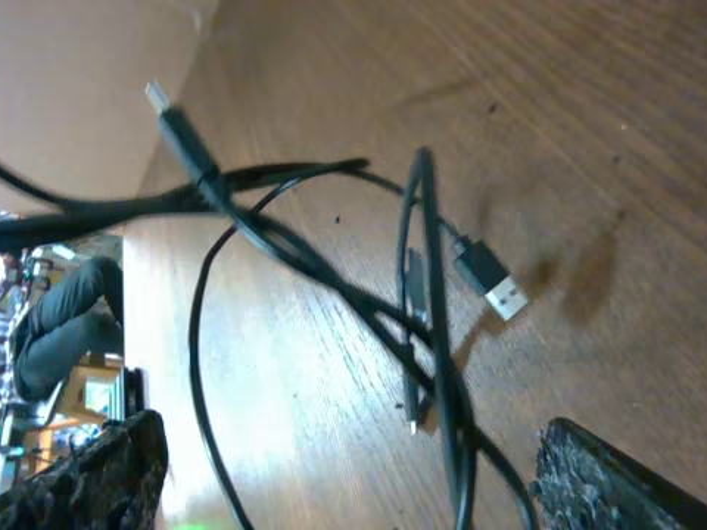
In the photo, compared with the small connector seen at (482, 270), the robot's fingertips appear lower.
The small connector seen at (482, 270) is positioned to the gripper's right.
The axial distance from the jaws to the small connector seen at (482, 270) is 106 mm.
